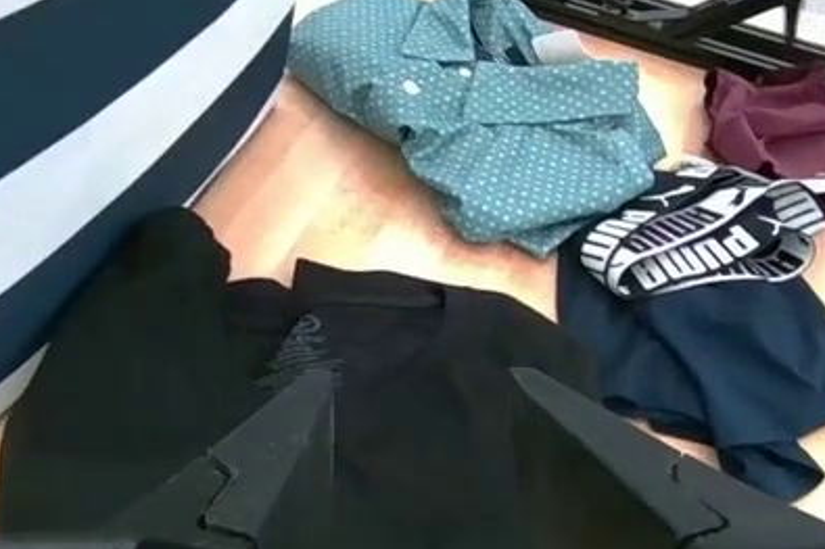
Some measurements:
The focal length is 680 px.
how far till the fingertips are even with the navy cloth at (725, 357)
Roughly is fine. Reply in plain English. Around 0.26 m to go.
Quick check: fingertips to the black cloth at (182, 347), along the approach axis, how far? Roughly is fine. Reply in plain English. Roughly 0.21 m.
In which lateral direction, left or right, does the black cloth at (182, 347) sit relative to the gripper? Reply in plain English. I'm going with left.
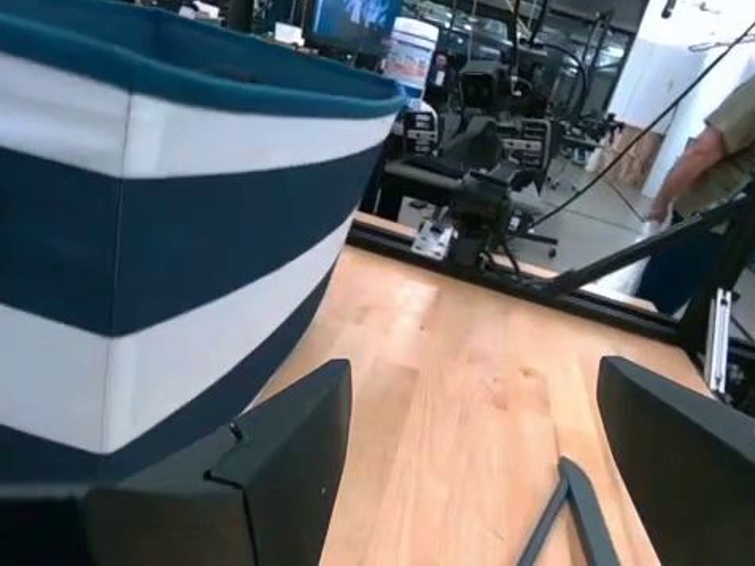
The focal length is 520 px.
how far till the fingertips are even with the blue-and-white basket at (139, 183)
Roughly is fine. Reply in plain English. Around 0.07 m to go.
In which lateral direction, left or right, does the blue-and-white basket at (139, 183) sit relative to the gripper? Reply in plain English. I'm going with left.
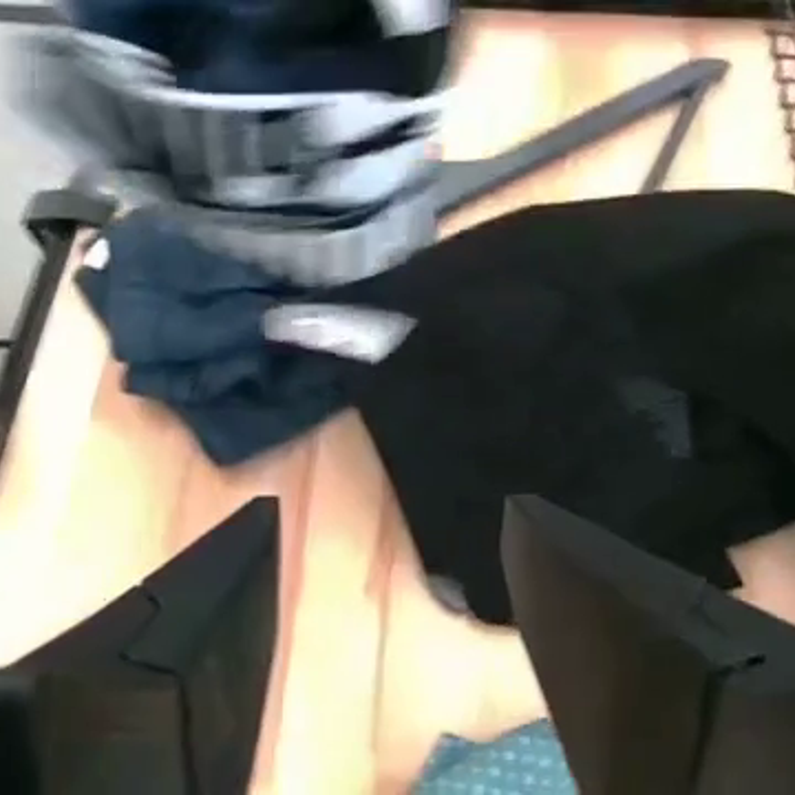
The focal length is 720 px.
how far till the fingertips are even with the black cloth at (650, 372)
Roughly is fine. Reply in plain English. Around 0.26 m to go.
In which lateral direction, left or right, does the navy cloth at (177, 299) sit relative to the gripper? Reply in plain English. I'm going with left.
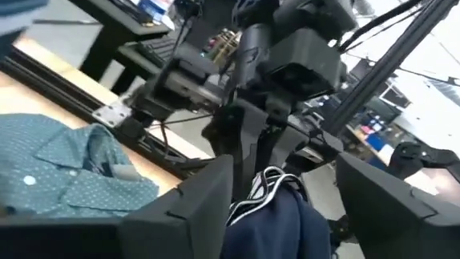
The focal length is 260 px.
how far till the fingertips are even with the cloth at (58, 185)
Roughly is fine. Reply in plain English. Around 0.20 m to go.
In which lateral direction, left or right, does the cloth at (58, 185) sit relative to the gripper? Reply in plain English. I'm going with left.
